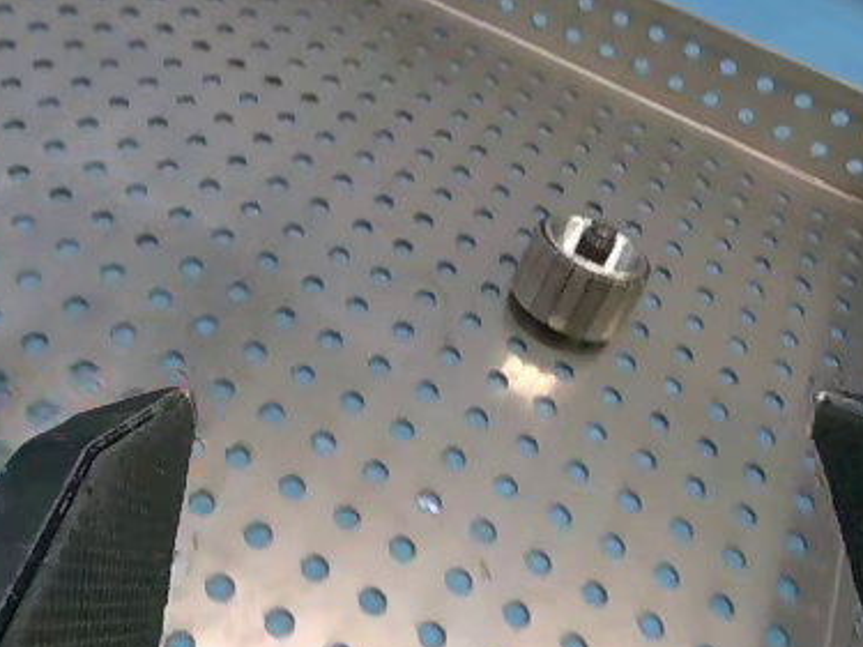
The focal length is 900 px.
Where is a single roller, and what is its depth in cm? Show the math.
Pixel: (576, 277)
Endpoints: (528, 248), (633, 309)
Span in the image = √((633 − 528)² + (309 − 248)²) = 121 px
True span ≈ 3.4 cm
Depth = focal length × true span / span in the image = 900 × 3.4 / 121 = 25.3 cm
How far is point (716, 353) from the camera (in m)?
0.276
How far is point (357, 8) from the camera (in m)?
0.355
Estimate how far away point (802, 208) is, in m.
0.335
